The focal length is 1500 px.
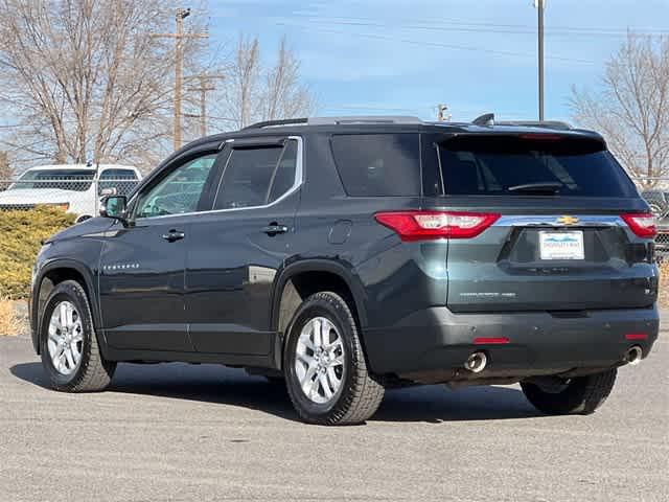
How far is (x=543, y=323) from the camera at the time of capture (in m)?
8.63

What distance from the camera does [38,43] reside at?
3934 centimetres

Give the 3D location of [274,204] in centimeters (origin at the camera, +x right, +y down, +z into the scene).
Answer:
(-38, -29, 952)

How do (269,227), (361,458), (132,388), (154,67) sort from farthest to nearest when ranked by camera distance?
(154,67)
(132,388)
(269,227)
(361,458)

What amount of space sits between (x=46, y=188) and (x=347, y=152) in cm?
1985

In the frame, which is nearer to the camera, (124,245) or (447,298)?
(447,298)

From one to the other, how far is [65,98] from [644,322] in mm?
32712

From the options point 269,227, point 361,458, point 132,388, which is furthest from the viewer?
point 132,388

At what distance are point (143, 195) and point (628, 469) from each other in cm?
456

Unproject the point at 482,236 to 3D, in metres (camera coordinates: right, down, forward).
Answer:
(0.84, -0.08, 8.52)

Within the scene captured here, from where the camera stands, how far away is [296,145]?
31.4ft

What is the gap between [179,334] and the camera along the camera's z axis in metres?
10.2

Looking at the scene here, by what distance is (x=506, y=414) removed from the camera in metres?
9.95

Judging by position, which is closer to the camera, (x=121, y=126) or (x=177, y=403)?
(x=177, y=403)

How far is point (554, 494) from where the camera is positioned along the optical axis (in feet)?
22.4

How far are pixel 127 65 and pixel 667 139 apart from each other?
2062 centimetres

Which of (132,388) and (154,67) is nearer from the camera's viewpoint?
(132,388)

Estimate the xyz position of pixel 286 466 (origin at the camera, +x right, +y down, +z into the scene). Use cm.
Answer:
(-24, 109, 756)

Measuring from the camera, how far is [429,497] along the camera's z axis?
675 cm

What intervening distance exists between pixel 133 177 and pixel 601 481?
76.3 ft

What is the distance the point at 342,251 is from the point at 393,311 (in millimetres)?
529

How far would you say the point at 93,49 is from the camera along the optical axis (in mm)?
39438

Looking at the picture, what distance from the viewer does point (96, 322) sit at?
10.9 meters
